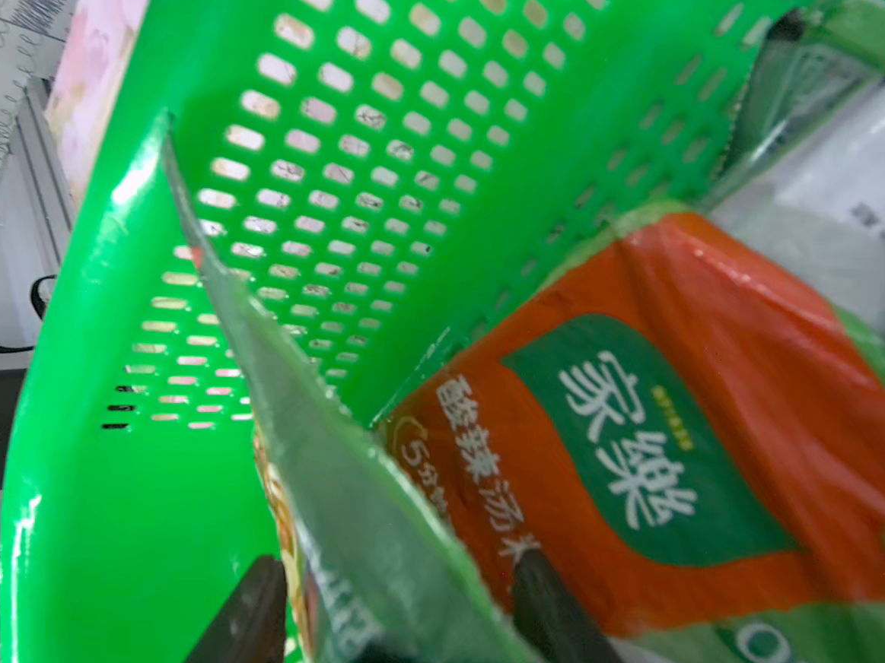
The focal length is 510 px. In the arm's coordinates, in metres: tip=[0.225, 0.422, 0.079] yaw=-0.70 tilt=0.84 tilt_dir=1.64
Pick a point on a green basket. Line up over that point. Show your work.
Green basket: pixel (447, 45)
Spot straight below the gripper: (455, 544)
Offset right in the picture ≈ 0.005 m
Offset up in the picture ≈ 0.101 m
Picture right, in the arm's axes = (cos(yaw), sin(yaw)) = (cos(-0.70), sin(-0.70)) = (0.765, -0.644)
Picture up, in the arm's axes = (-sin(yaw), cos(yaw)) = (0.644, 0.765)
Move = offset right × picture right + offset up × picture up = 0.005 × (0.765, -0.644) + 0.101 × (0.644, 0.765) = (0.069, 0.074) m
Target = tip + move = (0.225, 0.422) + (0.069, 0.074) = (0.294, 0.496) m
Length of the move = √(0.069² + 0.074²) = 0.101 m
Lined up to begin with (within 0.02 m)? 0.101 ≥ 0.02, so no
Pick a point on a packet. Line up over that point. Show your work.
Packet: pixel (680, 429)
Spot straight below the gripper: (455, 544)
Offset right in the picture ≈ 0.045 m
Offset up in the picture ≈ 0.029 m
Picture right, in the arm's axes = (cos(yaw), sin(yaw)) = (cos(-0.70), sin(-0.70)) = (0.765, -0.644)
Picture up, in the arm's axes = (-sin(yaw), cos(yaw)) = (0.644, 0.765)
Move = offset right × picture right + offset up × picture up = 0.045 × (0.765, -0.644) + 0.029 × (0.644, 0.765) = (0.053, -0.007) m
Target = tip + move = (0.225, 0.422) + (0.053, -0.007) = (0.278, 0.415) m
Length of the move = √(0.053² + (-0.007)²) = 0.053 m
Lined up to begin with (within 0.02 m)? 0.053 ≥ 0.02, so no
